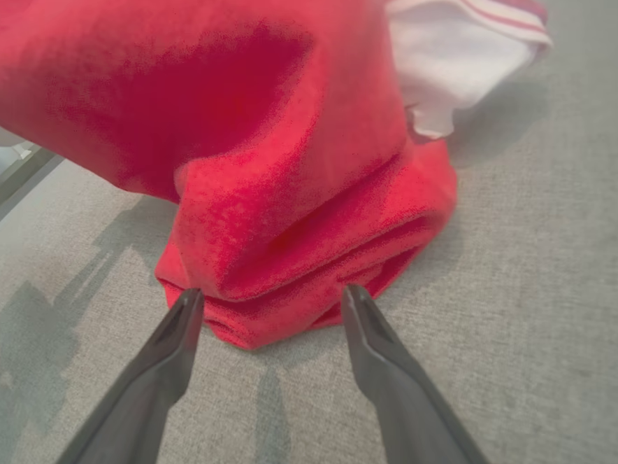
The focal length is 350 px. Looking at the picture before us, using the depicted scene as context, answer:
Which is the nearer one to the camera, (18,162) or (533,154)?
(533,154)

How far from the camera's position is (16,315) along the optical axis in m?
0.224

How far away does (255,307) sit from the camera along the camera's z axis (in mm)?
119

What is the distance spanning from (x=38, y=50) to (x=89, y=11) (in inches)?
0.82

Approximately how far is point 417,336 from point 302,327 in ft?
0.126

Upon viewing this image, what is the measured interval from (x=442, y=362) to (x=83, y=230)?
267mm

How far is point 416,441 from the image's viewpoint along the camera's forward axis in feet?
0.197

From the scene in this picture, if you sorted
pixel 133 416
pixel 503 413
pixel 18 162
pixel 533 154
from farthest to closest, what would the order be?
pixel 18 162
pixel 533 154
pixel 503 413
pixel 133 416

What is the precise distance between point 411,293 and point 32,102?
13.9 centimetres

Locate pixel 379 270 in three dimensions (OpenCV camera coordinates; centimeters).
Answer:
(2.5, 1.4, 12.7)

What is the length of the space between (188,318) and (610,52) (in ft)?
0.688

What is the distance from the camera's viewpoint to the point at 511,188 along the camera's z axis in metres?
0.135

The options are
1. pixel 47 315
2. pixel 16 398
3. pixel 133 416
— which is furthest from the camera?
pixel 47 315

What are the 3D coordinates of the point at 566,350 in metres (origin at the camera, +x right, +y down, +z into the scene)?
(0.068, 0.031, 0.096)

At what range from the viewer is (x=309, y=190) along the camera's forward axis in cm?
10.7

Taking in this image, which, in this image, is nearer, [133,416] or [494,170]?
[133,416]

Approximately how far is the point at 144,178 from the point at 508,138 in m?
0.147

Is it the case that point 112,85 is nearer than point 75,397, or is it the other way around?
point 112,85

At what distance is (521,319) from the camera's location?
104 mm

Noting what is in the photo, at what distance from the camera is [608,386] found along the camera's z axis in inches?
3.44

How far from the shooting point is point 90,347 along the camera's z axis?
0.170m

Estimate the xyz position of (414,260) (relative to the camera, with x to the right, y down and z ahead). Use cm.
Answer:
(3.8, 1.1, 12.9)

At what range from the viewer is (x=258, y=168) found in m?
0.099
